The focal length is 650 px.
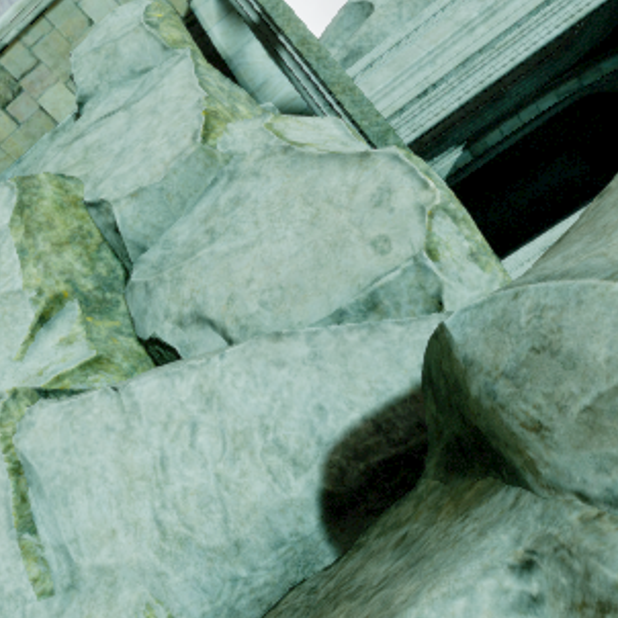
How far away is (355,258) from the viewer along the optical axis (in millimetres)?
3292

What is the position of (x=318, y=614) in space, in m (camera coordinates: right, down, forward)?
(0.00, 0.75, 1.77)

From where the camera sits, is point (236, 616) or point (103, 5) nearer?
point (236, 616)

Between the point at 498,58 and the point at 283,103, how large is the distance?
4.33 m

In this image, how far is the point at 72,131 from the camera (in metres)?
5.42

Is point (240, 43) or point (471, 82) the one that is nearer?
point (240, 43)

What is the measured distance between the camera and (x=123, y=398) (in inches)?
106

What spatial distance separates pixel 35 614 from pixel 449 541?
1.79 metres

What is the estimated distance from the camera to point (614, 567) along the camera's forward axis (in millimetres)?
1046

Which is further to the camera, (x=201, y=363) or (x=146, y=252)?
(x=146, y=252)

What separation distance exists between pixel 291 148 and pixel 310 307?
3.65 ft

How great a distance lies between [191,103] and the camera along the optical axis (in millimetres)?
4573

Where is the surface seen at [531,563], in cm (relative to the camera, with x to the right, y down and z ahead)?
(34, 40, 120)

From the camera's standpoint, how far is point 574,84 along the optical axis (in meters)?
14.9

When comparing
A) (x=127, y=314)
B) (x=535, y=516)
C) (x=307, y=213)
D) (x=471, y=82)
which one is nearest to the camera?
(x=535, y=516)

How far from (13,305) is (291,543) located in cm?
222

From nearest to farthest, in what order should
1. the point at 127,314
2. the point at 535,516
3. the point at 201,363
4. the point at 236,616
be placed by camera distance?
the point at 535,516 → the point at 236,616 → the point at 201,363 → the point at 127,314

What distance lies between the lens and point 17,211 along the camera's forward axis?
3887 mm

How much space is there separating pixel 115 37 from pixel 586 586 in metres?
5.62

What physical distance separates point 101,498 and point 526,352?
1838 mm

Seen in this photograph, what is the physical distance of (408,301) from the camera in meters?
3.21

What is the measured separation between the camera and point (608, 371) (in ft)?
3.93

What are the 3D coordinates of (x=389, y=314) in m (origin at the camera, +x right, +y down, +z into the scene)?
(0.35, 0.00, 3.25)
